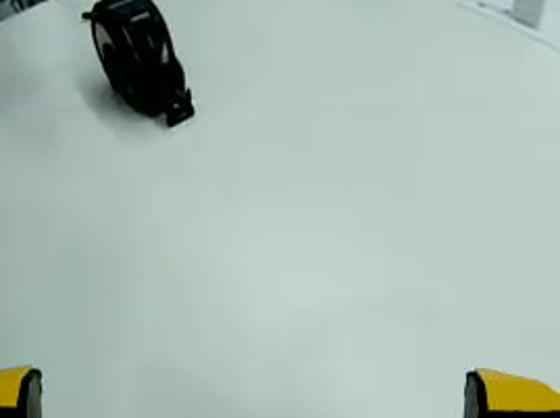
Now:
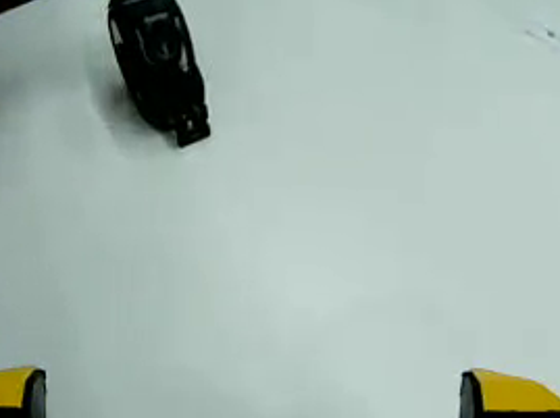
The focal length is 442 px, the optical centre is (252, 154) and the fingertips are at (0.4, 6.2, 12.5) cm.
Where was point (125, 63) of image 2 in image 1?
[111, 61]
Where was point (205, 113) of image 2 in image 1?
[189, 96]
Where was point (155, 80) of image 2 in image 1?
[140, 73]
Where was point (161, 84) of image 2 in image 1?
[146, 76]
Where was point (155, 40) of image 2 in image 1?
[141, 36]
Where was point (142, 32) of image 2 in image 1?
[128, 30]
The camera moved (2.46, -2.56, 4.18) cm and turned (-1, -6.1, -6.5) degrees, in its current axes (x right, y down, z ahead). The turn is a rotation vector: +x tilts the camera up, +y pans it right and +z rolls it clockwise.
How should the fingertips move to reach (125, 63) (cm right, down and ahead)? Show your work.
In image 1: (111, 61)
Lens distortion: small
With the camera's turn undone = (111, 61) rotated by (1, 6.1, 6.5) degrees = (172, 43)
Disparity in x = 172 - 125 = 47 px
Pixels from centre = 172 - 252 = -80 px
Depth = (focal length * move right - pixels from centre * move ahead) / disparity = (442 * 2.46 - (-80) * 4.18) / 47 = (1087.32 - (-334.4)) / 47 = 1421.72 / 47 = 30.2 cm
Right of the camera: about -9.0 cm
Down from the camera: about -6.5 cm
From the fingertips = (right, down, depth) - fingertips = (-9.0, -6.5, 30.2) - (0.4, 6.2, 12.5) = (-9.4, -12.7, 17.7) cm
Between the fingers? no
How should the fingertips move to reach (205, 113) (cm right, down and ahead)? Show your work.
In image 1: (189, 96)
Lens distortion: small
With the camera's turn undone = (189, 96) rotated by (1, 6.1, 6.5) degrees = (244, 85)
Disparity in x = 244 - 205 = 39 px
Pixels from centre = 244 - 252 = -8 px
Depth = (focal length * move right - pixels from centre * move ahead) / disparity = (442 * 2.46 - (-8) * 4.18) / 39 = (1087.32 - (-33.44)) / 39 = 1120.76 / 39 = 28.7 cm
Right of the camera = (x - centre x) * depth / focal length = (205 - 252) * 28.7 / 442 = -3.1 cm
Down from the camera = (y - centre y) * depth / focal length = (113 - 154) * 28.7 / 442 = -2.7 cm
From the fingertips = (right, down, depth) - fingertips = (-3.1, -2.7, 28.7) - (0.4, 6.2, 12.5) = (-3.5, -8.9, 16.2) cm
Between the fingers? no
